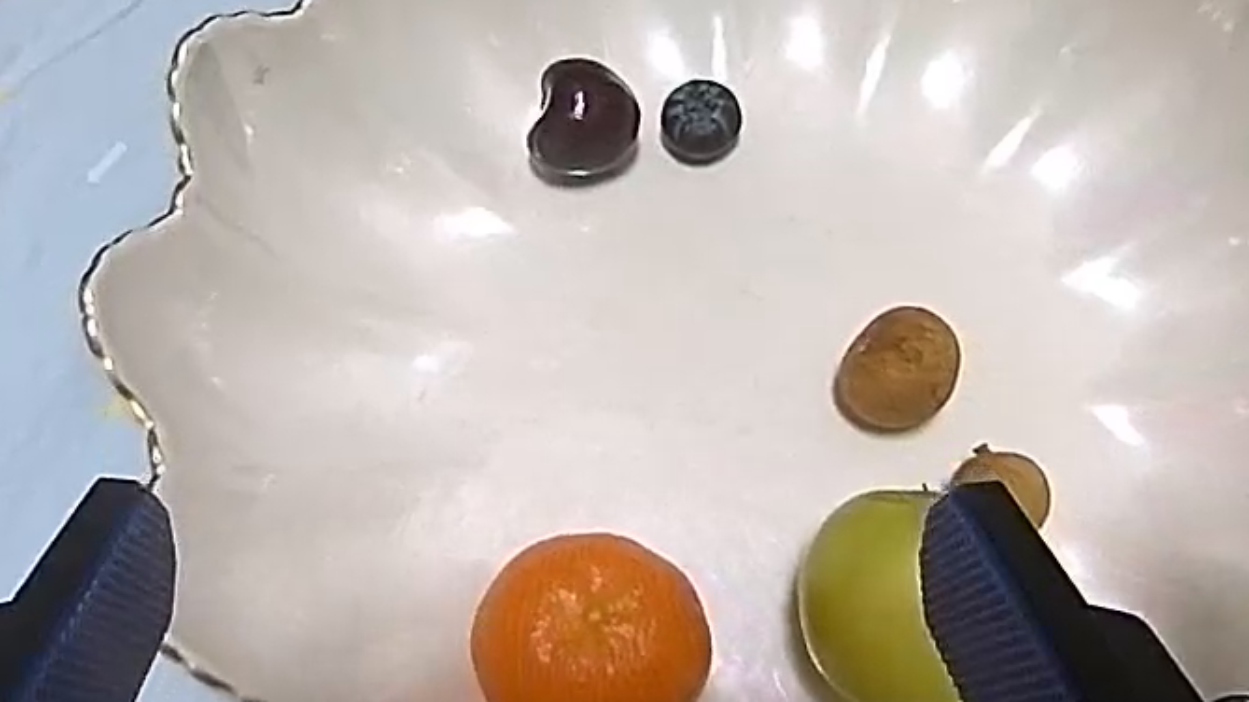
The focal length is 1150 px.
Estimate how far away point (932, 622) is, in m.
0.11
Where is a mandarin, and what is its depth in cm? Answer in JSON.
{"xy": [585, 637], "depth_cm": 20.1}
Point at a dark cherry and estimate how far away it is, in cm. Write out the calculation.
Location: (585, 131)
Edges: (572, 184), (601, 65)
Span in pixels = √((601 - 572)² + (184 - 65)²) = 122 px
Actual span ≈ 3.1 cm
Depth = focal length · actual span / span in pixels = 1150 · 3.1 / 122 = 29.2 cm
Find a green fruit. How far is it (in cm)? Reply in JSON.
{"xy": [865, 630], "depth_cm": 19.5}
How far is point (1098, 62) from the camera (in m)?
0.28
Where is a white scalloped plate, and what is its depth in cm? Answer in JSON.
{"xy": [398, 359], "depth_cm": 27.1}
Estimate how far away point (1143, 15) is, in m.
0.27
